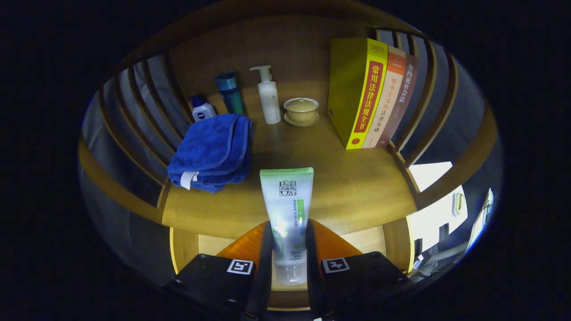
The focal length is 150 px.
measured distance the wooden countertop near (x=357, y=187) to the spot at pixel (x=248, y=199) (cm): 20.5
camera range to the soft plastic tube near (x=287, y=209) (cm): 11.2
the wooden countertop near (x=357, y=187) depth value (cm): 25.5
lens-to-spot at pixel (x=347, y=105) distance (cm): 25.7
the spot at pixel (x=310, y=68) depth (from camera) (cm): 28.7
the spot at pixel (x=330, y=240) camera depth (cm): 9.2
